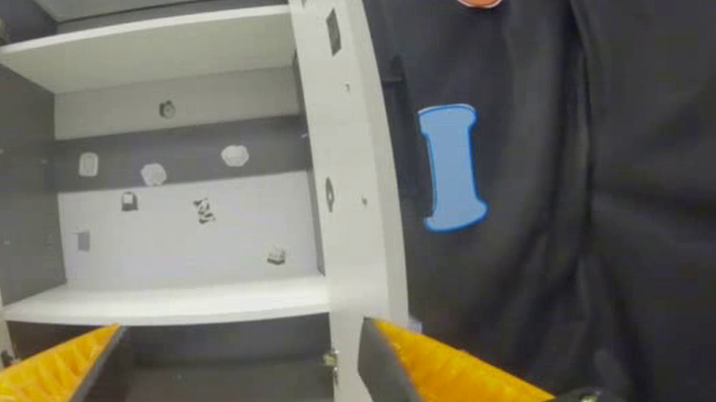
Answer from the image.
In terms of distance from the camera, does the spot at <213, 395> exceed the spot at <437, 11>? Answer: no
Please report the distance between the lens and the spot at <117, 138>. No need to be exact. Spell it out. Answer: seventy-six centimetres
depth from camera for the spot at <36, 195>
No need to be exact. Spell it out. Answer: sixty-three centimetres
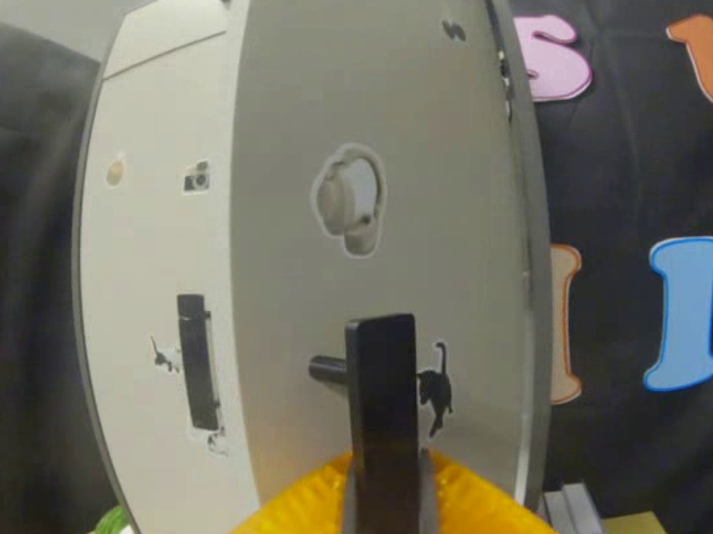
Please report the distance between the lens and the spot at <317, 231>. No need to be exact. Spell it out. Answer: seventeen centimetres
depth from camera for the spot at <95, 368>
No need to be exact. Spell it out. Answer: twenty centimetres
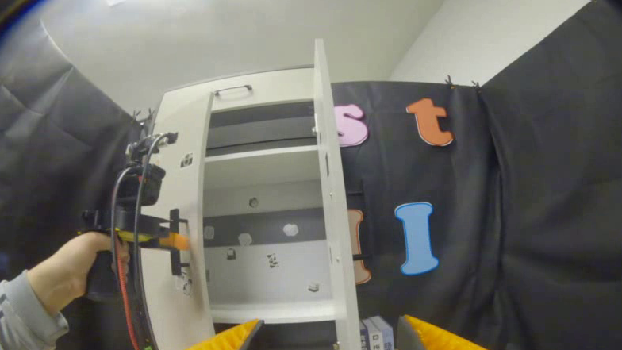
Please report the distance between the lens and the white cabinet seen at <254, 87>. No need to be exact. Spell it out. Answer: sixty-seven centimetres
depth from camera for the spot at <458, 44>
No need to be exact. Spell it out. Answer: one hundred fifteen centimetres
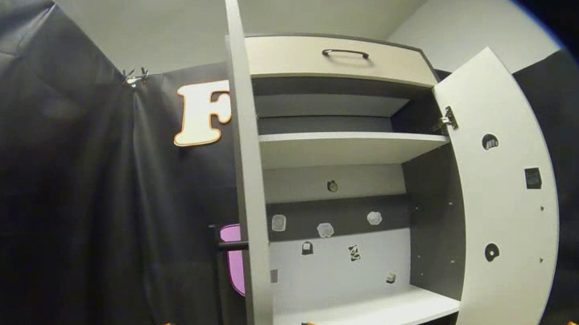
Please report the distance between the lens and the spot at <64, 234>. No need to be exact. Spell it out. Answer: twenty-two centimetres
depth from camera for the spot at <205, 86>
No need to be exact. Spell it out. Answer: forty-eight centimetres
